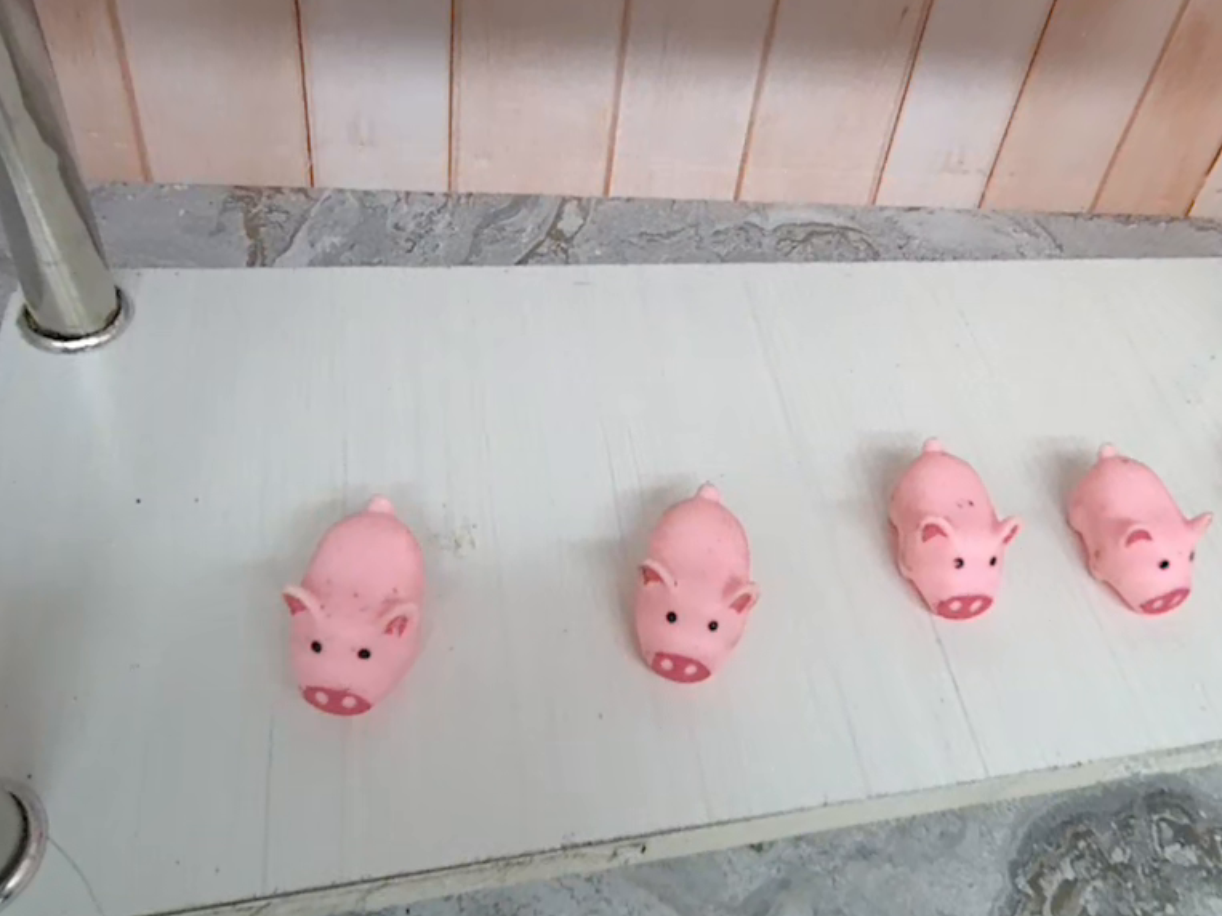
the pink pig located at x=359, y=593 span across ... 3.1 centimeters.
